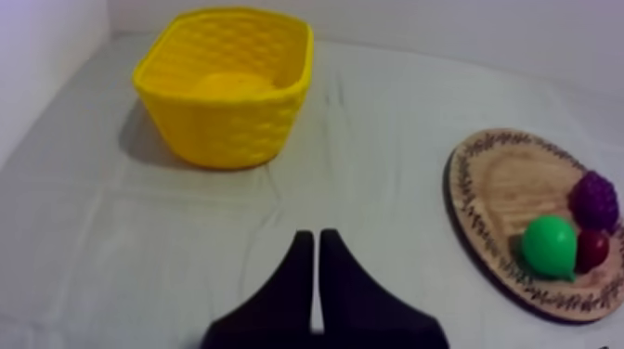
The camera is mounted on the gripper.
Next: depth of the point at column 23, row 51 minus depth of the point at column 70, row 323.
Depth-wise, the point at column 23, row 51 exceeds the point at column 70, row 323 by 129 mm.
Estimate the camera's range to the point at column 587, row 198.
The point at column 587, row 198 appears at a camera distance of 393 mm.
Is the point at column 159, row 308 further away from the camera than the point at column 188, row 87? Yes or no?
no
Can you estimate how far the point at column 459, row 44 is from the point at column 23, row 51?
The actual distance between the point at column 23, row 51 and the point at column 459, row 44 is close to 802 mm.
